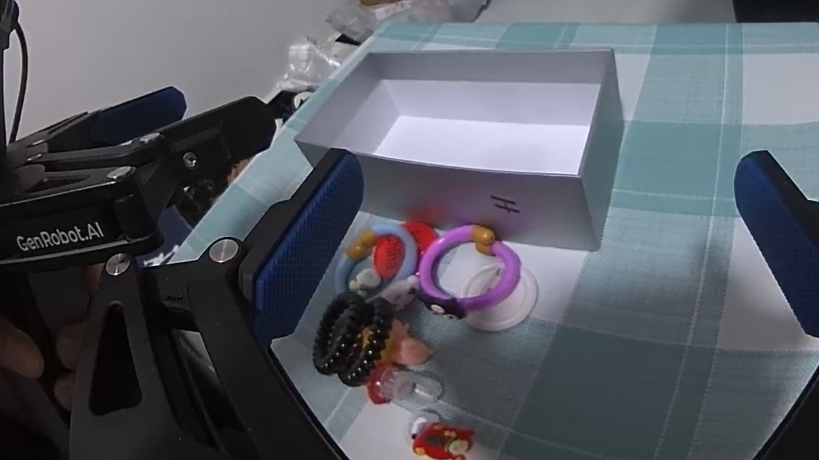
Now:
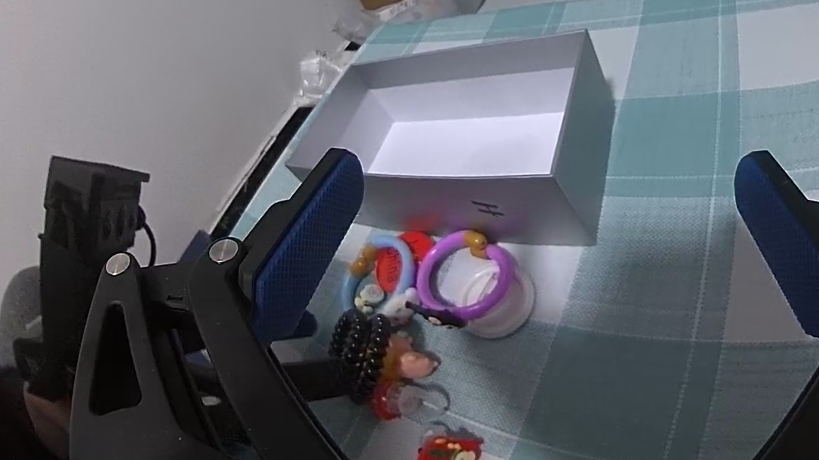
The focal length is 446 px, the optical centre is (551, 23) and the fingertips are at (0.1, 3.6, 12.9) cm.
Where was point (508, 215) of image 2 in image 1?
[523, 213]
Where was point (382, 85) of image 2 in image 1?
[395, 77]
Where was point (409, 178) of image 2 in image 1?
[424, 166]
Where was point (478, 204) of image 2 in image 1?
[495, 199]
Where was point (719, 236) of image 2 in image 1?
[716, 252]
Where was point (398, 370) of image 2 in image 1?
[394, 356]
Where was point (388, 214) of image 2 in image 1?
[392, 201]
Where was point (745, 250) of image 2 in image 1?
[741, 262]
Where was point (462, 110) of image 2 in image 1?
[473, 111]
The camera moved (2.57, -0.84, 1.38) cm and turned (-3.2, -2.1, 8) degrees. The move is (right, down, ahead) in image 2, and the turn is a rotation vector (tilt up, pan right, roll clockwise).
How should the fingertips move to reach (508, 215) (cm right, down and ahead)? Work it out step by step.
Match in image 1: (523, 213)
Lens distortion: small
With the camera's turn undone = (523, 213) rotated by (3.2, 2.1, -8) degrees = (564, 185)
Parallax in x = 564 - 508 = 56 px
Pixels from centre = 564 - 551 = 13 px
Depth = (focal length × move right - pixels from centre × move ahead) / parallax = (446 × 2.57 - 13 × 1.38) / 56 = (1146.22 - 17.94) / 56 = 1128.28 / 56 = 20.1 cm
Right of the camera ≈ -2.1 cm
Down from the camera ≈ 9.3 cm
Offset = (right, down, depth) - fingertips = (-2.1, 9.3, 20.1) - (0.1, 3.6, 12.9) = (-2.2, 5.7, 7.2) cm
Is that point where the fingertips would close? no
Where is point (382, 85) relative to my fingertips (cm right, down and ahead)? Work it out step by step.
Match in image 1: (395, 77)
Lens distortion: too large to triangulate
Depth ≈ 30.7 cm
Right of the camera ≈ -12.4 cm
Down from the camera ≈ 4.5 cm
Offset = (right, down, depth) - fingertips = (-12.4, 4.5, 30.7) - (0.1, 3.6, 12.9) = (-12.5, 0.9, 17.8) cm
Is that point where the fingertips would close? no
